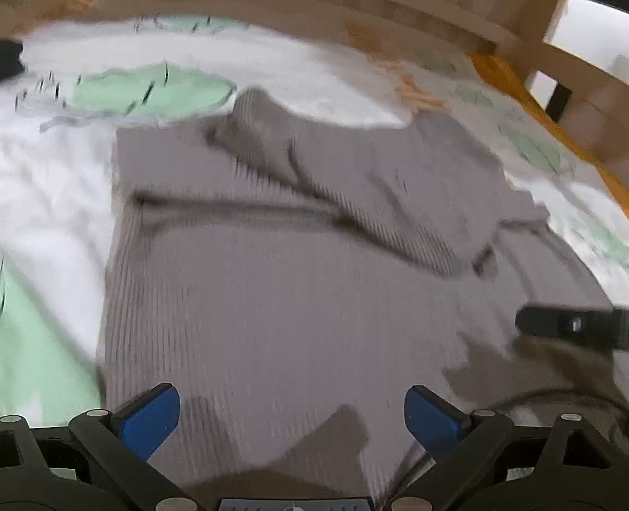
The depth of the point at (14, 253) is 0.180 meters.
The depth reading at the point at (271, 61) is 0.615 meters.
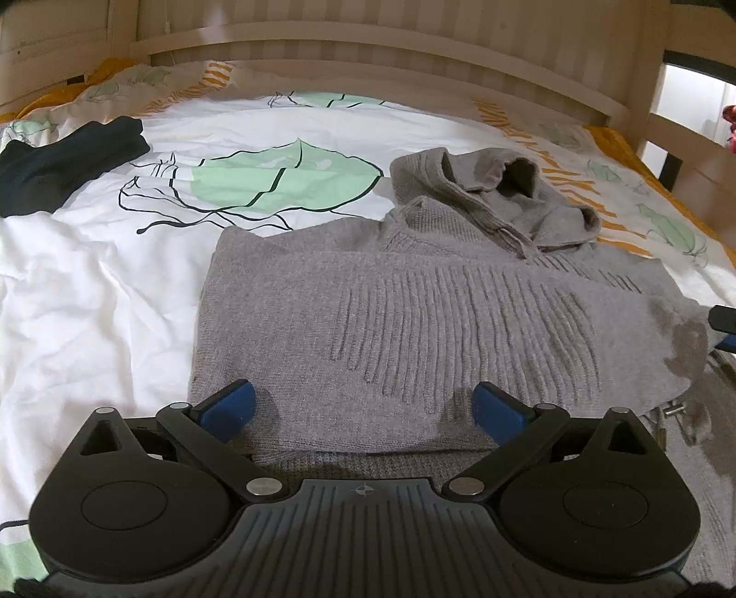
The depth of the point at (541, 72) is 0.808 meters.
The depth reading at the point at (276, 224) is 0.254 meters.
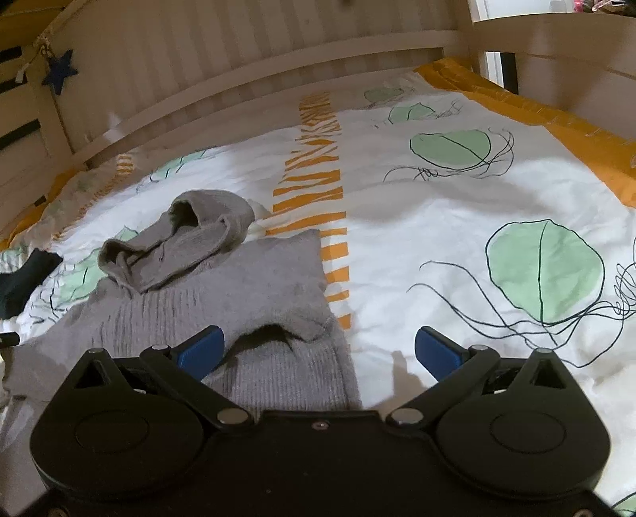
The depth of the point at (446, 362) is 0.096 meters.
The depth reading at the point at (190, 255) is 0.306 meters.
